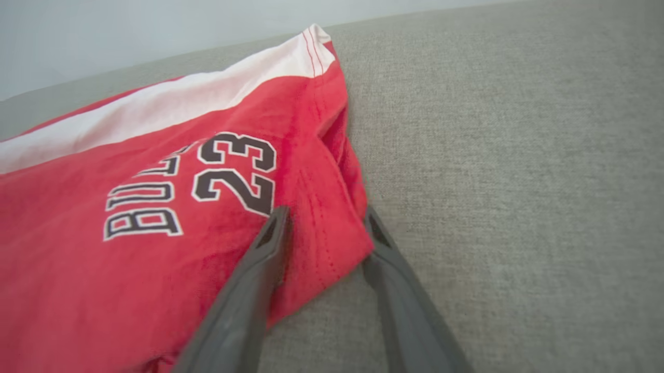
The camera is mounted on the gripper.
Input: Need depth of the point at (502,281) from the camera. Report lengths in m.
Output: 0.082 metres
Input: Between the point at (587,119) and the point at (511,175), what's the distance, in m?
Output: 0.046 metres
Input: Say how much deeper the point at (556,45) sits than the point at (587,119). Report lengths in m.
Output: 0.029 metres
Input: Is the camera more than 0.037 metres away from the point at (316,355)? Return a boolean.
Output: true
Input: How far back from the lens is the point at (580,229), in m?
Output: 0.083 metres
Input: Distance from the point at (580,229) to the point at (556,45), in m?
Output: 0.115 metres
